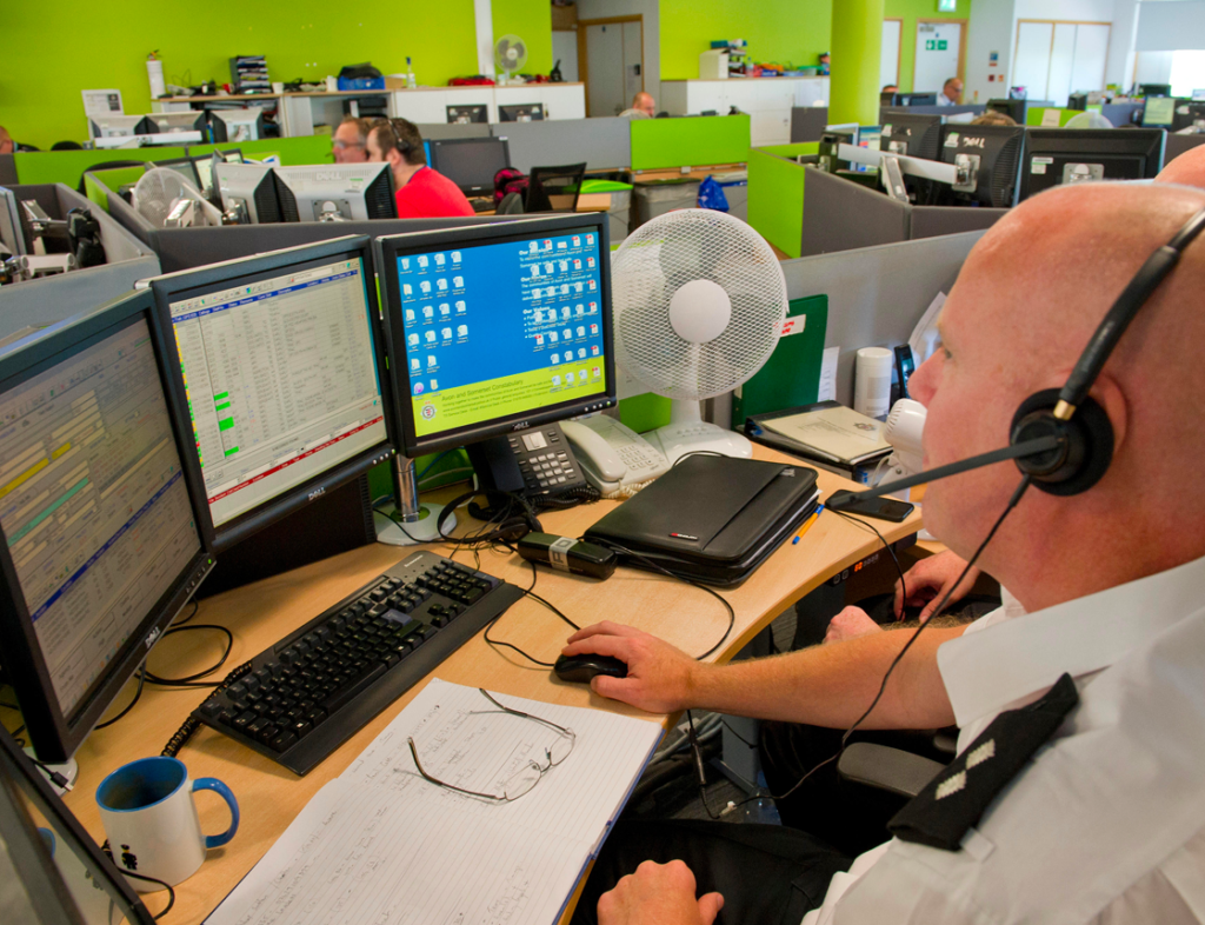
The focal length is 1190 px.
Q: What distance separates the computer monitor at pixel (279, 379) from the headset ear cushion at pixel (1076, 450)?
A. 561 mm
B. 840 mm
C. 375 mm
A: B
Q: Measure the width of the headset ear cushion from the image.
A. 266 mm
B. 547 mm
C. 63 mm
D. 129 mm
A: C
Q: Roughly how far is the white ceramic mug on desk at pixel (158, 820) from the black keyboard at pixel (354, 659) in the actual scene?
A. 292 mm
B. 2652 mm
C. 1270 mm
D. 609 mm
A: A
